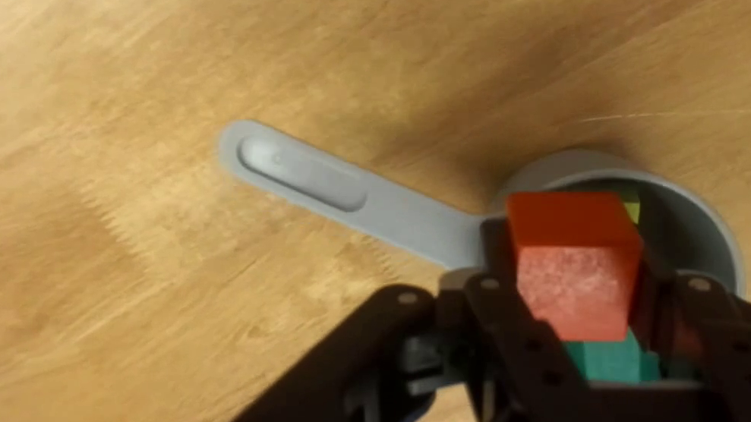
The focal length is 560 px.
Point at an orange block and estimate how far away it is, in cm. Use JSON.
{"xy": [575, 238], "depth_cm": 14.4}
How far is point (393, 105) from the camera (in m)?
0.21
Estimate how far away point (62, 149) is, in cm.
20.3
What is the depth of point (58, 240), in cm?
21.5
